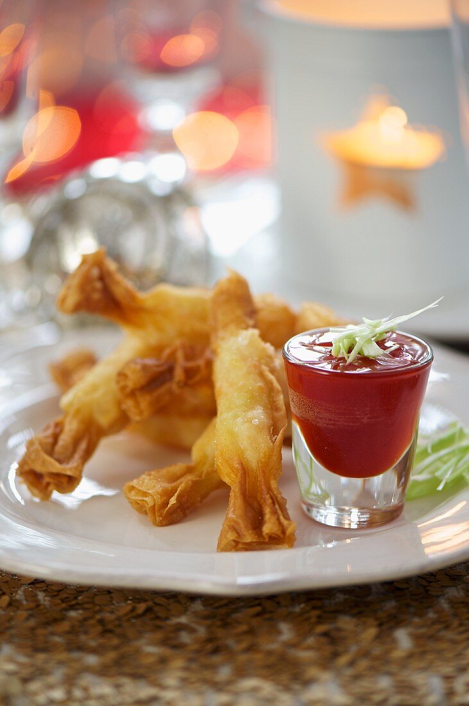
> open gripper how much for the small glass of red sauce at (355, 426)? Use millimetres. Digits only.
56
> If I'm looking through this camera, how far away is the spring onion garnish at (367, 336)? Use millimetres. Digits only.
429
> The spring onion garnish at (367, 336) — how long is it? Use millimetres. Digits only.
42
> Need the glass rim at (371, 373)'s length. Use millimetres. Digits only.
48
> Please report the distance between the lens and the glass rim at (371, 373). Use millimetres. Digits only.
422
